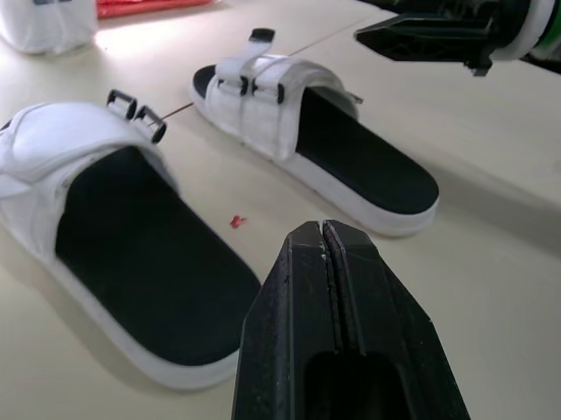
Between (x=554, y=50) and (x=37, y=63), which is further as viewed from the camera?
(x=37, y=63)

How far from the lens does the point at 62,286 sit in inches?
8.85

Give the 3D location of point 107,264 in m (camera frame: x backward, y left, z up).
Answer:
(-0.217, 0.094, -0.030)

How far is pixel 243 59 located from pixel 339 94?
85 millimetres

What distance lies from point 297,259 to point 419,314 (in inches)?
0.90

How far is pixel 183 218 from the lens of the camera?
0.25 m

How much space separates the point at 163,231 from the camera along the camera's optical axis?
0.24 meters

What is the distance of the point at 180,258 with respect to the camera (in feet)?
0.75

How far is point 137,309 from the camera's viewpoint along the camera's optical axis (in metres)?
0.20

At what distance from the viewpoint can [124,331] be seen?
19.3 centimetres

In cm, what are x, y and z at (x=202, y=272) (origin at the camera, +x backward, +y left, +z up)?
(-22.6, 4.4, -3.5)

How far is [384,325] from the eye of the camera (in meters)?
0.06

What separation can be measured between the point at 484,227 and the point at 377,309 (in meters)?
0.30

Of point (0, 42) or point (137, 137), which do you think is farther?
point (0, 42)

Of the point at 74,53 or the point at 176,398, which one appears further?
the point at 74,53

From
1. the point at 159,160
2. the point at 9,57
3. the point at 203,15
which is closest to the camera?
the point at 159,160

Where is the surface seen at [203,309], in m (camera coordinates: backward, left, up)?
(-0.208, 0.040, -0.052)

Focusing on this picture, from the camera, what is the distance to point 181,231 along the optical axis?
243 millimetres

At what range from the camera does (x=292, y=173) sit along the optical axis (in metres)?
0.33

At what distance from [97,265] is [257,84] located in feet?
0.57

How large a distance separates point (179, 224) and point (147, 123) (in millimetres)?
67

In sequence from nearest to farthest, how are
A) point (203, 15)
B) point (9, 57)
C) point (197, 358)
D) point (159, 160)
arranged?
point (197, 358), point (159, 160), point (9, 57), point (203, 15)

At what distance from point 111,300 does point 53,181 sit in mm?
67
